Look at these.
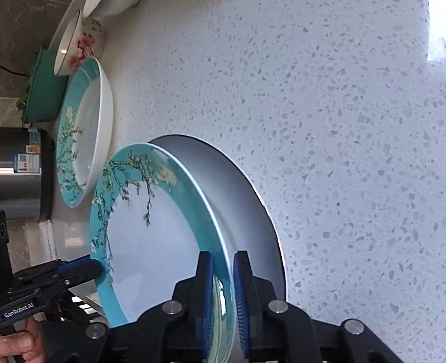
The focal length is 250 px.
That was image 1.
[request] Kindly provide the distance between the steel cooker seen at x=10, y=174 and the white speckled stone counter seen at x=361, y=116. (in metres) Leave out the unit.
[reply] 0.511
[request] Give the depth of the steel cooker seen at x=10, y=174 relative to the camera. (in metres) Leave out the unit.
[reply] 0.337
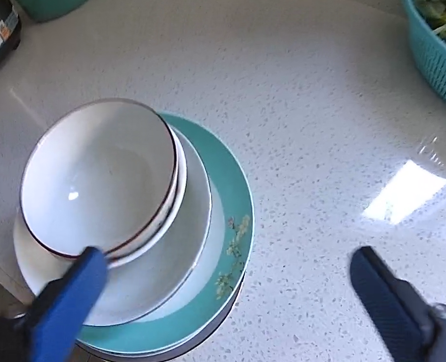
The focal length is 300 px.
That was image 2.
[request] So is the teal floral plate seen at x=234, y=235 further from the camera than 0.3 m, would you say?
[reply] No.
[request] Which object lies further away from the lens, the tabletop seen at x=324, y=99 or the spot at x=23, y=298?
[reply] tabletop seen at x=324, y=99
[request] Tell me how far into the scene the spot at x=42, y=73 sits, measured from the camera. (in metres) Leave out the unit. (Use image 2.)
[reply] 0.347
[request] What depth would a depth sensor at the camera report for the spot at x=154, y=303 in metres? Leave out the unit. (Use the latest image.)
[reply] 0.147
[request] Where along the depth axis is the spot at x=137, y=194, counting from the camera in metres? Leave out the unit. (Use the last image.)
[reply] 0.165
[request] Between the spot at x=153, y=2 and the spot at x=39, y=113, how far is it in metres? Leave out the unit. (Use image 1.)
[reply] 0.342
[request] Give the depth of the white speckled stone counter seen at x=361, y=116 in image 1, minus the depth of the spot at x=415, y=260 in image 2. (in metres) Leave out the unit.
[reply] -0.121
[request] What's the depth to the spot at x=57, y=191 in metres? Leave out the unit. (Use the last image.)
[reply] 0.163
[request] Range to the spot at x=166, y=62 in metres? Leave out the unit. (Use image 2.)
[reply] 0.326
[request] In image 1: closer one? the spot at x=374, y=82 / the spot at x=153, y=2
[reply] spot at x=374, y=82
